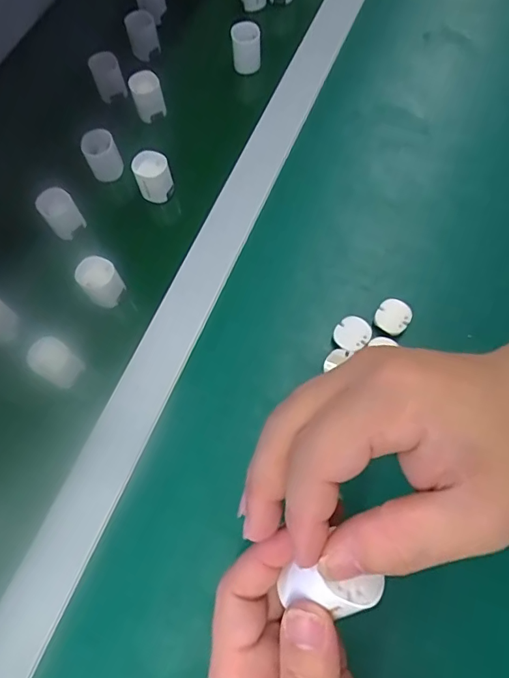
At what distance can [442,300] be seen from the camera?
0.372m

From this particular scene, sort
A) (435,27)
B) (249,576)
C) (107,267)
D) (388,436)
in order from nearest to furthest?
(388,436) < (249,576) < (107,267) < (435,27)

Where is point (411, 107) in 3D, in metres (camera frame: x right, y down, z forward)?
(0.149, -0.221, 0.449)

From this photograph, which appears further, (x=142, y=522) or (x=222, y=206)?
(x=222, y=206)

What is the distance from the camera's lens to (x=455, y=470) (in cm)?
16.5

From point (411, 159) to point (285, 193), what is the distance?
0.116 meters

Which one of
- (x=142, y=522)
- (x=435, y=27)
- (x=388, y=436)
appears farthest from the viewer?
(x=435, y=27)

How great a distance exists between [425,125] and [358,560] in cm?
40.6

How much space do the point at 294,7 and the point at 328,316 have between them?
377 millimetres

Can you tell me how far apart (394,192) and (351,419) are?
309 mm

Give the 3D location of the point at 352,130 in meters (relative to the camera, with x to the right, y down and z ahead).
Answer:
(0.093, -0.197, 0.446)

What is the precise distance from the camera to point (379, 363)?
18.1 centimetres

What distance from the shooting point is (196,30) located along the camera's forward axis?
49.8 cm

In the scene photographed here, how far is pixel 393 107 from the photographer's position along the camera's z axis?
0.449 metres

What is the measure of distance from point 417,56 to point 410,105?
73 mm

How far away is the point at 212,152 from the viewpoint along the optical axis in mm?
514

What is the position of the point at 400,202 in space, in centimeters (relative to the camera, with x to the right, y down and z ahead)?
(12.7, -11.9, 41.3)

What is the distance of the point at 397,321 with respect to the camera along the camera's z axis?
0.363 meters

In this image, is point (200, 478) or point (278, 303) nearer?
point (200, 478)

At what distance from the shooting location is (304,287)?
0.387 metres

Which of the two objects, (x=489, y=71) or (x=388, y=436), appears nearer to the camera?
(x=388, y=436)

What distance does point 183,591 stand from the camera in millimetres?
313

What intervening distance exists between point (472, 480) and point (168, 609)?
230 millimetres
